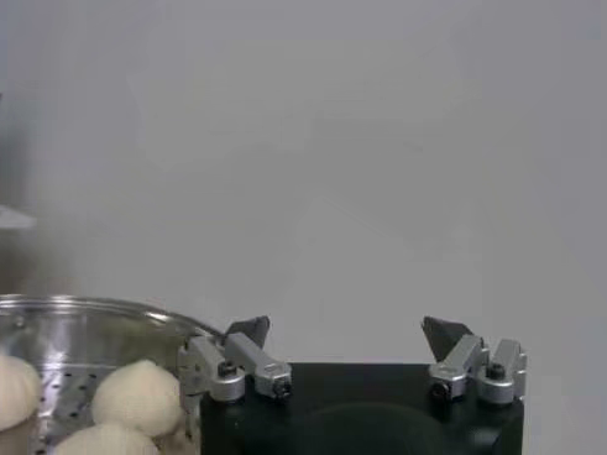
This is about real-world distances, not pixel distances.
Tell me the distance between the spot at column 415, row 118 and the spot at column 522, row 327. Reply in plain English.
The 3D distance between the spot at column 415, row 118 and the spot at column 522, row 327 comes to 271 millimeters.

Give me the depth of the spot at column 155, row 199. Reply in plain English.
The camera depth at the spot at column 155, row 199 is 779 millimeters.

please estimate depth for the spot at column 415, row 118
Reply in plain English.
In this image, the depth of the spot at column 415, row 118 is roughly 500 millimeters.

